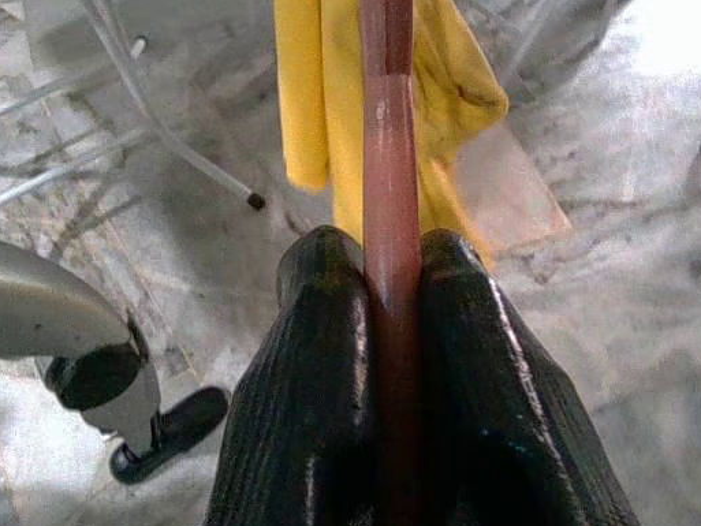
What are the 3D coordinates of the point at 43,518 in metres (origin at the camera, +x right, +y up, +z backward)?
(-0.442, -0.367, -0.806)

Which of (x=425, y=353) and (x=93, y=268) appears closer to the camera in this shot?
(x=425, y=353)

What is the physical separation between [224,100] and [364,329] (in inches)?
46.70

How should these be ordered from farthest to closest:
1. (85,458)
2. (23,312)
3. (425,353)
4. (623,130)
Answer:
(623,130)
(85,458)
(23,312)
(425,353)

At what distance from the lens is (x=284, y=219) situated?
101.7cm

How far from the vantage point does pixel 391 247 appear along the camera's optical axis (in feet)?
0.264

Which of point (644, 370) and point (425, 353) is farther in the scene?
point (644, 370)

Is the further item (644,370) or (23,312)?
(644,370)

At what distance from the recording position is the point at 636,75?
45.30 inches

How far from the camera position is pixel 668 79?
3.741ft

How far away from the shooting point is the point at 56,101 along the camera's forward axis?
1183 millimetres

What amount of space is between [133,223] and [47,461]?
420 millimetres

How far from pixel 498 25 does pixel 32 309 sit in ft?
3.811

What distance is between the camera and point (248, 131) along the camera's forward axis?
44.14 inches

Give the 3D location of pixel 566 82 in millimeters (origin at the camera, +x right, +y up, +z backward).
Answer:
(458, 383, -1149)

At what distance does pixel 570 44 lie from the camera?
1.203 metres

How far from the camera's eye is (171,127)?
44.74 inches

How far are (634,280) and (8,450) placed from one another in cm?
104.0

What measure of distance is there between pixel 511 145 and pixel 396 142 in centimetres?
105.7

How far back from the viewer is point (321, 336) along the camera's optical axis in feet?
0.211

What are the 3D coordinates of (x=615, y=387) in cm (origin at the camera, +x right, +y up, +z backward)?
(40.9, -19.1, -86.0)

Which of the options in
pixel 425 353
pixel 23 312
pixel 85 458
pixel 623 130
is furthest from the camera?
pixel 623 130

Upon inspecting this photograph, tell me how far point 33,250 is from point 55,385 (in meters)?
0.620
